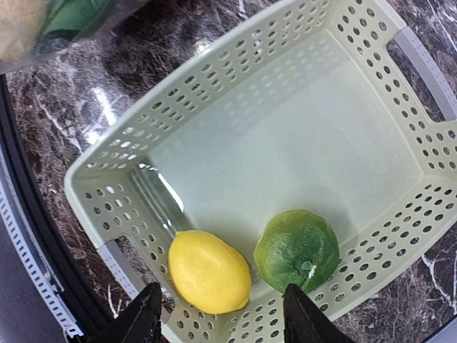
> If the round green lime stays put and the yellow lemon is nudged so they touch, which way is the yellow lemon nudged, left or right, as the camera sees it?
right
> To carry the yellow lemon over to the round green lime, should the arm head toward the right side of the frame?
yes
